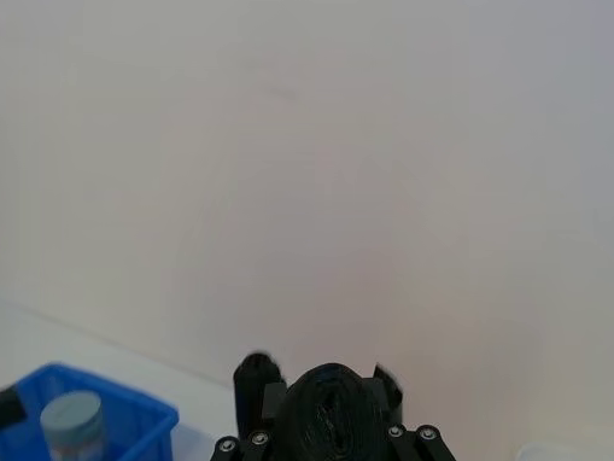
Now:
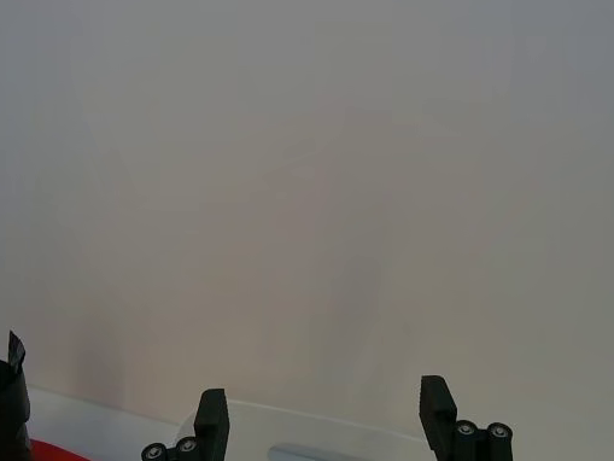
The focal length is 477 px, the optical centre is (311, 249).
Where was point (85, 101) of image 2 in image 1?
[434, 190]
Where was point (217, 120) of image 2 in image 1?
[550, 199]
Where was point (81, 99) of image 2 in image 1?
[431, 189]
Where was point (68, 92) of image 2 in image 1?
[422, 184]
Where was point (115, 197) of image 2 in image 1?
[444, 263]
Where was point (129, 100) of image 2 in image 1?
[473, 187]
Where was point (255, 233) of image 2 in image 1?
[572, 293]
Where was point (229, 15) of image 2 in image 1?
[572, 119]
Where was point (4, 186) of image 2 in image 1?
[352, 256]
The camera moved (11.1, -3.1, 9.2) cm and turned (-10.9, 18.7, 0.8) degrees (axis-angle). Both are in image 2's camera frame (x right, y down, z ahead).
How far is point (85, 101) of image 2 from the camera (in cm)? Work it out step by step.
Same point in image 1: (434, 190)
Lens distortion: small
Without the rotation = (434, 190) rotated by (10.9, -18.7, -0.8) degrees = (275, 96)
Disparity in x = 275 - 85 = 190 px
Pixels from centre = 275 - 311 = -36 px
Depth = (focal length * move right - pixels from centre * move ahead) / disparity = (477 * 11.1 - (-36) * 9.2) / 190 = (5294.7 - (-331.2)) / 190 = 5625.9 / 190 = 29.6 cm
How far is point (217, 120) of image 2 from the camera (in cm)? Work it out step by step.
Same point in image 1: (550, 199)
Lens distortion: small
Without the rotation = (550, 199) rotated by (10.9, -18.7, -0.8) degrees = (381, 111)
Disparity in x = 381 - 217 = 164 px
Pixels from centre = 381 - 311 = 70 px
Depth = (focal length * move right - pixels from centre * move ahead) / disparity = (477 * 11.1 - 70 * 9.2) / 164 = (5294.7 - 644) / 164 = 4650.7 / 164 = 28.4 cm
